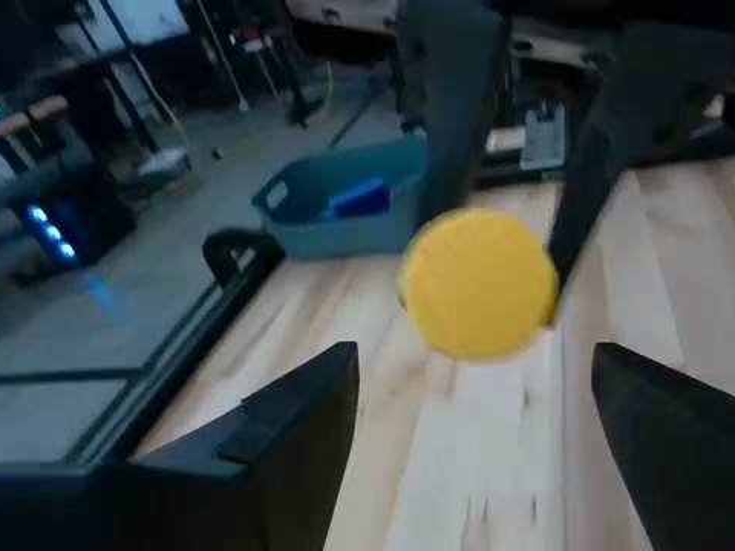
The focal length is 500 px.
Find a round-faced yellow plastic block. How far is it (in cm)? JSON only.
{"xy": [478, 276], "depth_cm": 9.5}
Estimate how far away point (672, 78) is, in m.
0.120
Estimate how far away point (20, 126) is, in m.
3.055
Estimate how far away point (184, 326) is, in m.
2.255
